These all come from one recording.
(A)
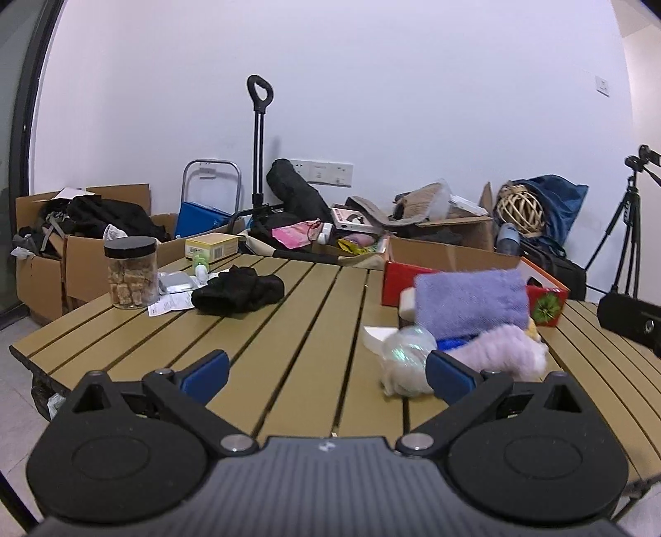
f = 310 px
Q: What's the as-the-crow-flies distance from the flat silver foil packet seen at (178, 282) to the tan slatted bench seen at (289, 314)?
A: ~8.4 in
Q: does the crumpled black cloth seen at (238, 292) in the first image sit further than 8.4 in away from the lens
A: yes
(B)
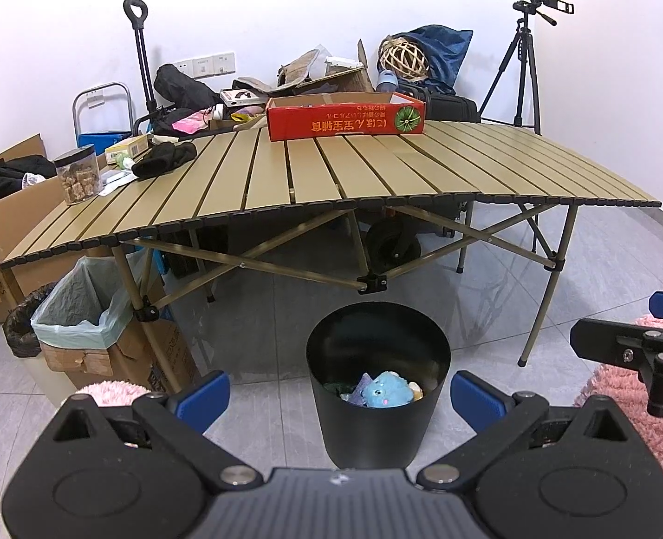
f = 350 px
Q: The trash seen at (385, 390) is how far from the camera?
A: ~22.9 in
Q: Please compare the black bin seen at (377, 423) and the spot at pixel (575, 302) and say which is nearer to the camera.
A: the black bin seen at (377, 423)
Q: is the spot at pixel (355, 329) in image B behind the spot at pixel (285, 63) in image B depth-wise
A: no
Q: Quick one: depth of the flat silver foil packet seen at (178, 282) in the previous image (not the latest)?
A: ~19.1 in
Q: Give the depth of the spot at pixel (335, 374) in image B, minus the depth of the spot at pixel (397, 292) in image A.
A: 5.9 in
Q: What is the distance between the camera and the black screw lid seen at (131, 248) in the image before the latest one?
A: ~14.7 in
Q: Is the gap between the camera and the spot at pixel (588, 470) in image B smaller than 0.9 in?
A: no
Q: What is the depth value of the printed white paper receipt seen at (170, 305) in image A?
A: ~16.4 in
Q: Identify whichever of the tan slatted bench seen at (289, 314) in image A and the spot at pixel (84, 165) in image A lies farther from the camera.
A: the spot at pixel (84, 165) in image A
